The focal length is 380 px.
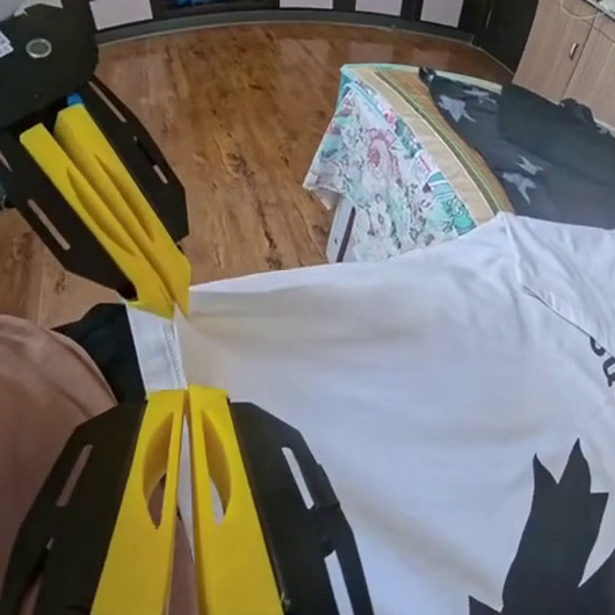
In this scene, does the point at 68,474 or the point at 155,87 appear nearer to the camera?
the point at 68,474

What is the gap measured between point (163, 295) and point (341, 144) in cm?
73.6

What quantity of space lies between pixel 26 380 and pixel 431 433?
0.808 ft

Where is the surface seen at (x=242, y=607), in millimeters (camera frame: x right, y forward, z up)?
(-8, 51, -50)

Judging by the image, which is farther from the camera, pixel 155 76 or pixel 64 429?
pixel 155 76

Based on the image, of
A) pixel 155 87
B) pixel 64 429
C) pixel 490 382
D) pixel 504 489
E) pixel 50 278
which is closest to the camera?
pixel 64 429

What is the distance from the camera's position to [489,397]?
0.298 metres

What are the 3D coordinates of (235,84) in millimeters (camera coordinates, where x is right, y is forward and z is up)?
(-257, 1628, 1029)

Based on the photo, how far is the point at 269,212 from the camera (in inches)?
46.01

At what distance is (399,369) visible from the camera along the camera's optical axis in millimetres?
267

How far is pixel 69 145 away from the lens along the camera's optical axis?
12.0 cm

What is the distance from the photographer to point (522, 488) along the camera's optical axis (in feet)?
0.907

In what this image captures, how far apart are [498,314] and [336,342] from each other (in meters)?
0.200

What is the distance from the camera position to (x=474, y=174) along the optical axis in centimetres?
50.0

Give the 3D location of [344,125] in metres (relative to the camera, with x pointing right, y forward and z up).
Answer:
(0.090, 0.759, 0.365)

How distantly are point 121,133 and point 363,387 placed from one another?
0.648ft

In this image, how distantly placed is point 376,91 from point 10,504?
713 mm

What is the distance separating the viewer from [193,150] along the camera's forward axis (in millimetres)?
1313

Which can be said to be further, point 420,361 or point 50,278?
point 50,278

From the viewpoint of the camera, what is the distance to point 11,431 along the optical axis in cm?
11.5

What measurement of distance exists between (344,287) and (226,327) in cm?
10.3

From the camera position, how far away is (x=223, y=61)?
1782mm

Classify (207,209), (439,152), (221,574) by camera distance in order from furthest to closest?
(207,209)
(439,152)
(221,574)
